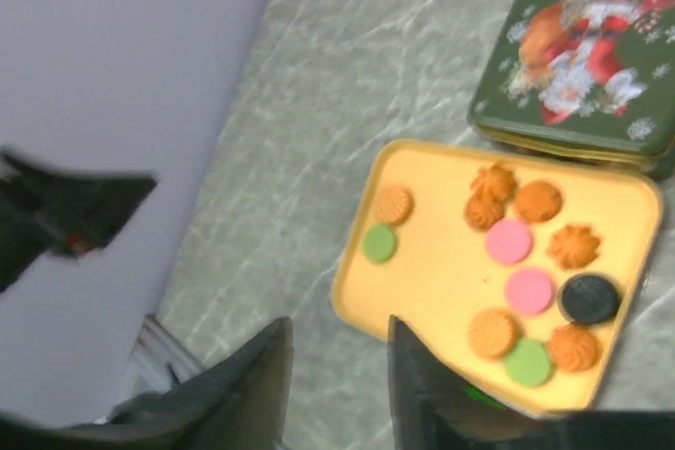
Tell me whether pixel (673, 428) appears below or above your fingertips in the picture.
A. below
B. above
A.
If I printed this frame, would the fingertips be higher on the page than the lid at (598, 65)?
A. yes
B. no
B.
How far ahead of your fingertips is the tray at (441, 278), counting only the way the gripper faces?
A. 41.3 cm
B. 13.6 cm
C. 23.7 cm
C.
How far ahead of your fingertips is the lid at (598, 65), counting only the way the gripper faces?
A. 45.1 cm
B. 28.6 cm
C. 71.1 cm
B.
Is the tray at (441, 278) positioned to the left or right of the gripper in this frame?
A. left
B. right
B.
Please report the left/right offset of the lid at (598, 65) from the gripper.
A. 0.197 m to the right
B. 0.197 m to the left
A.
